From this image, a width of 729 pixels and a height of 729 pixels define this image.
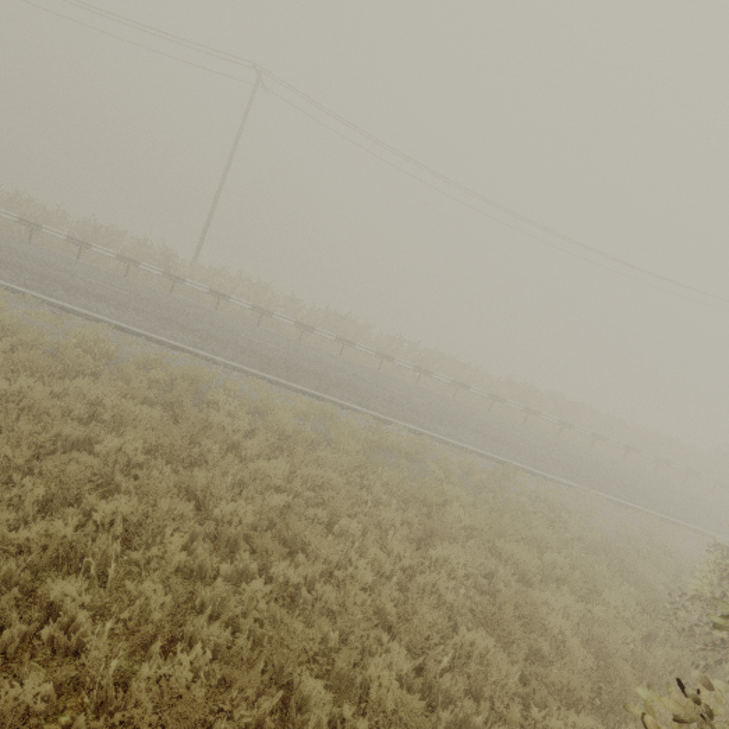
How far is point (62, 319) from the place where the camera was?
11.4m

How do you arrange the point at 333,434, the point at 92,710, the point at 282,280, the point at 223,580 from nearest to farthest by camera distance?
1. the point at 92,710
2. the point at 223,580
3. the point at 333,434
4. the point at 282,280

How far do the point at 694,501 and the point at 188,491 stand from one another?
71.4 feet

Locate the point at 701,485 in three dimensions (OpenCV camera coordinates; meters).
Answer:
(20.26, 7.30, 26.46)

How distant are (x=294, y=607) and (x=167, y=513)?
6.39 feet

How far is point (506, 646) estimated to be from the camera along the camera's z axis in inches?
236

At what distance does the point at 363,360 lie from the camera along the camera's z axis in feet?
76.1

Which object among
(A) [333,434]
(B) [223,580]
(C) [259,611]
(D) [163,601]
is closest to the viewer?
(D) [163,601]

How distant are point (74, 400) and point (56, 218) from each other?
20.6m

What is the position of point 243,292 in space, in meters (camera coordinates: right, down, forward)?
(-6.07, -3.61, 22.43)

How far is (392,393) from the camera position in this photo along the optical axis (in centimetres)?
1691

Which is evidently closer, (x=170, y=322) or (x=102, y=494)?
(x=102, y=494)

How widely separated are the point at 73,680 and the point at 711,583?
357 inches

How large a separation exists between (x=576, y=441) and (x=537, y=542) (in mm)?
16687

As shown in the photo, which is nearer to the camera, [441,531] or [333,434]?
[441,531]

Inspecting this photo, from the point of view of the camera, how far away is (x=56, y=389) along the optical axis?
7.98 m

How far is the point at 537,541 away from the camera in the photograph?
9496mm

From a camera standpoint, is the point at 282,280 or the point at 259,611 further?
the point at 282,280

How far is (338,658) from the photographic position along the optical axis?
15.7 feet

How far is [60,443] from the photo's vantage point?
664 cm

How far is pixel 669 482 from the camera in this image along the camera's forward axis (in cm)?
2164

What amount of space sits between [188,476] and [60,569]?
2.02 metres
